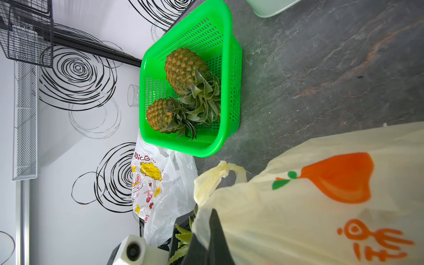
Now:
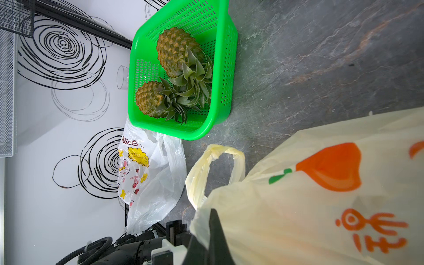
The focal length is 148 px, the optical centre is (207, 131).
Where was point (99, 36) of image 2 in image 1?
[110, 58]
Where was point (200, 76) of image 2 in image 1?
[208, 94]
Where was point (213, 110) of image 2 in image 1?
[223, 126]
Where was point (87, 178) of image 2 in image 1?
[103, 193]
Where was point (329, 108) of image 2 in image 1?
[340, 121]
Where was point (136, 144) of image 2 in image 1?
[148, 158]
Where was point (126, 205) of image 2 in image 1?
[141, 219]
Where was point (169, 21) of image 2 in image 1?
[175, 42]
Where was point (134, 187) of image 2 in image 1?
[148, 202]
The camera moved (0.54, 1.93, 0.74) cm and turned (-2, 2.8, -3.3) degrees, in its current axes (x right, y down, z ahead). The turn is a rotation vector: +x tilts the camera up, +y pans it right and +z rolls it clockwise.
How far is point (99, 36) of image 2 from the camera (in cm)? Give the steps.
Match in image 1: (110, 58)
Lens distortion: small, but non-square pixels can throw off triangulation
Depth ≈ 66.8 cm
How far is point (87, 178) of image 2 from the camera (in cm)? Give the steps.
Match in image 1: (103, 193)
Lens distortion: small
Without the rotation = (103, 193) rotated by (2, -2.8, 3.3) degrees = (90, 183)
Shift in y = 183 − 178 = 5 px, too small to triangulate
Depth ≈ 64.0 cm
